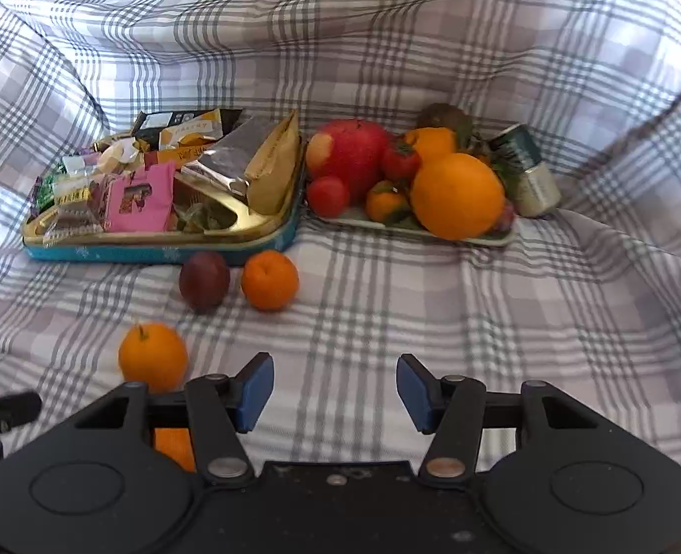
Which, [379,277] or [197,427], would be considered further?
[379,277]

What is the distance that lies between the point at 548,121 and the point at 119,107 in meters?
0.531

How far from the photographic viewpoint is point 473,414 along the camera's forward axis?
0.074 meters

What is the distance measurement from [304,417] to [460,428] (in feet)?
0.493

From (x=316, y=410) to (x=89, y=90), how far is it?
49.7cm

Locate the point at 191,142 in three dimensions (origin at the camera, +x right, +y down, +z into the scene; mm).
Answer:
(-164, -147, 369)

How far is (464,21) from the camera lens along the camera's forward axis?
0.289 metres

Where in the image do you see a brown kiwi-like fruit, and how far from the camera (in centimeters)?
[444, 115], 34.5 centimeters

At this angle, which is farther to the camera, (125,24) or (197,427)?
(125,24)

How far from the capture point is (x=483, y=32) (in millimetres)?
289

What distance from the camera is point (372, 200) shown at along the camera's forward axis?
0.307 metres

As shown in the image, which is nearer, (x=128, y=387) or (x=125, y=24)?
(x=128, y=387)

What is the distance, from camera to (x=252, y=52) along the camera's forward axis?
1.186 ft

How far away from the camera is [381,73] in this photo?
1.176 feet

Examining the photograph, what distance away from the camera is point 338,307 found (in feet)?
0.861

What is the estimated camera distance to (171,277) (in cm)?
27.5

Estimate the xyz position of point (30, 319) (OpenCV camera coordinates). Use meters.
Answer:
(-0.272, 0.039, 0.241)

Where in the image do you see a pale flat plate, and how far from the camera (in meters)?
[489, 240], 0.295 meters

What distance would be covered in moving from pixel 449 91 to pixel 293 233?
229 millimetres
